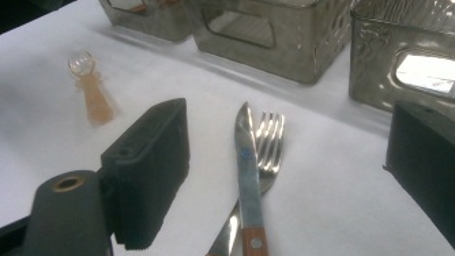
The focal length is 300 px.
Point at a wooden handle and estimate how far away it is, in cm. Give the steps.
Location: (254, 241)
Edges: (242, 244), (266, 243)
Size in the image = √((266 - 242)² + (244 - 243)²) = 24 px
True size ≈ 1.4 cm
Depth = focal length · true size / size in the image = 300 · 1.4 / 24 = 17.5 cm
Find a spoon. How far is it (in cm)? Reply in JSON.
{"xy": [82, 61], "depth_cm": 35.3}
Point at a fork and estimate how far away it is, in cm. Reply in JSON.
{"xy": [270, 130], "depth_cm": 23.3}
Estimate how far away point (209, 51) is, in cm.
32.4
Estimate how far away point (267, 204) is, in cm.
19.0
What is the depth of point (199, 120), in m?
0.255
